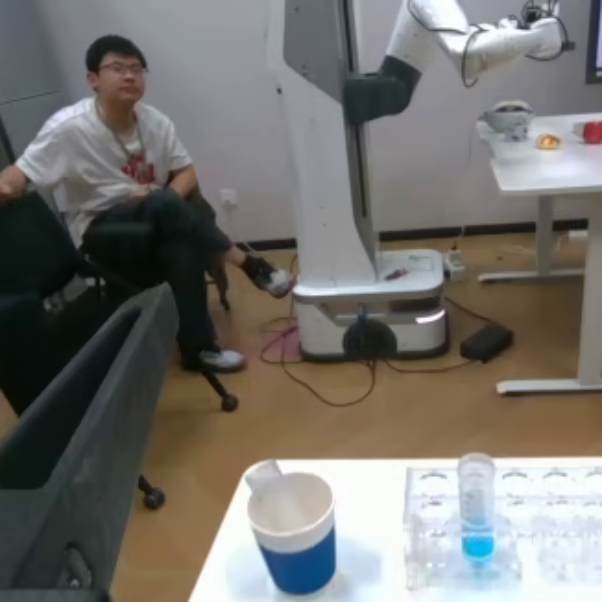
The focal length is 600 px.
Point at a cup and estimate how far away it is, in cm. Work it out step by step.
Position in the image: (292, 505)
Endpoints: (289, 474), (295, 594)
Size in the image = √((295 − 289)² + (594 − 474)²) = 120 px
Physical size ≈ 10.2 cm
Depth = focal length × physical size ÷ size in the image = 600 × 10.2 ÷ 120 = 51.0 cm
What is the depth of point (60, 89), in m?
3.220
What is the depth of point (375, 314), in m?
2.208
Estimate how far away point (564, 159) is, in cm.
185.9
